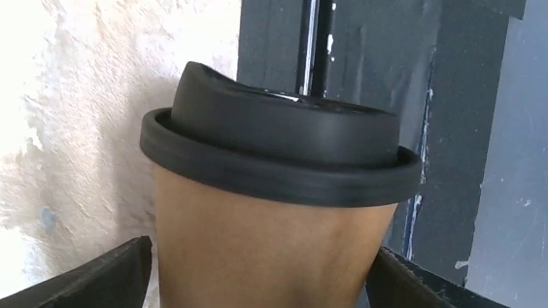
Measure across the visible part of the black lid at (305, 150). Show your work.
Actual span ~ 8.3 cm
Edge pixels: (153, 111), (418, 179)
Span in the image = sqrt((418 - 153)**2 + (179 - 111)**2) = 274 px
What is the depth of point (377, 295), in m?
0.127
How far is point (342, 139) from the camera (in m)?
0.094
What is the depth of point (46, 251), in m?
0.145
